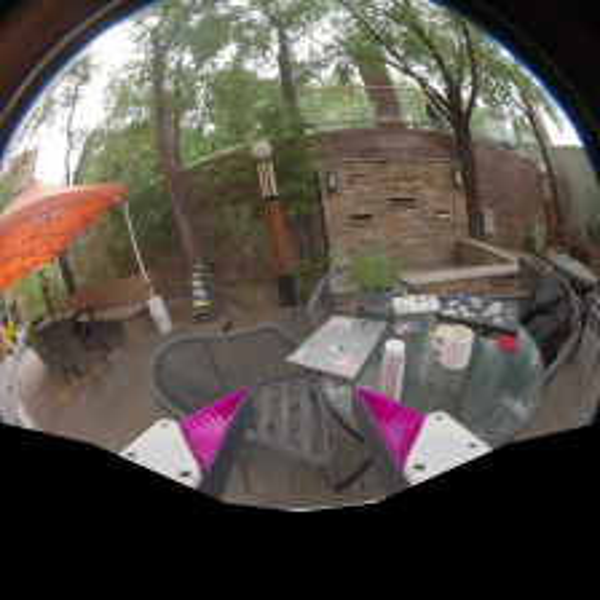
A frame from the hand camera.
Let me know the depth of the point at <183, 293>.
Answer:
3.52 m.
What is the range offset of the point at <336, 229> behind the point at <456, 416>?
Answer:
3.24 m.
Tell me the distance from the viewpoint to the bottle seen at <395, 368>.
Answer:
0.42 m.
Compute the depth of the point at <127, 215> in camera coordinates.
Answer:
2.18 m.
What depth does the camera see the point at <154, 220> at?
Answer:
2.83 m.
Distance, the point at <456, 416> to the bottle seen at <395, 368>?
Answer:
0.20 m.
